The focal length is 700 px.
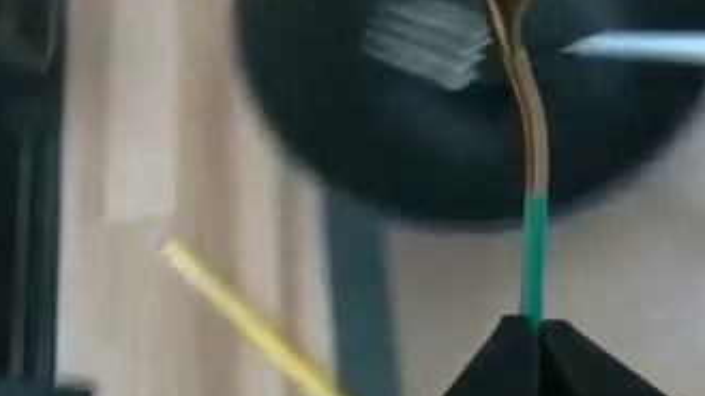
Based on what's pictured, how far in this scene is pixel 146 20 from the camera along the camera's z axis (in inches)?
12.62

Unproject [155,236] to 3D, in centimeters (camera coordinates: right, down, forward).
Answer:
(-7.7, 1.6, 29.3)

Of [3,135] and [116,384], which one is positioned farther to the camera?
[3,135]

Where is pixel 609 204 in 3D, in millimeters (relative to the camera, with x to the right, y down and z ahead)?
(93, 2, 240)

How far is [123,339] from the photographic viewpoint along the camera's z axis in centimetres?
28.7

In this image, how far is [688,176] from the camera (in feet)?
0.77

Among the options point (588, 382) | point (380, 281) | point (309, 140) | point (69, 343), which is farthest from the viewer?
point (69, 343)

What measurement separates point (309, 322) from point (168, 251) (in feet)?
0.22

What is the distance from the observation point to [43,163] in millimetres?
318

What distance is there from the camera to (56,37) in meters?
0.33

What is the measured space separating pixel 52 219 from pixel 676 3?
25.6 centimetres

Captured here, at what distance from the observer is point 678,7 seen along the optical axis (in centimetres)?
20.8

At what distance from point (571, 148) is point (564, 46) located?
0.132 ft

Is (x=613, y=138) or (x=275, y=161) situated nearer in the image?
(x=613, y=138)

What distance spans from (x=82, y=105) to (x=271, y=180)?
0.312 ft

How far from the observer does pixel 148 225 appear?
0.29 meters

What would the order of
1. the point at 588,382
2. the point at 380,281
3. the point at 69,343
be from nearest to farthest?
the point at 588,382
the point at 380,281
the point at 69,343

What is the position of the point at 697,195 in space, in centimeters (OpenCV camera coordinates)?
(12.2, -0.1, 23.1)

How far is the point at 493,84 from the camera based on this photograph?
25.3cm

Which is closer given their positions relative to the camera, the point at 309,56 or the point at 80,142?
the point at 309,56

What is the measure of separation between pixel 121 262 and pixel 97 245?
1.4 cm

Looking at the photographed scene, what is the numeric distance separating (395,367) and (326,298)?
3.7 centimetres

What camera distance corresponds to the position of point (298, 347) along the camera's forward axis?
263mm
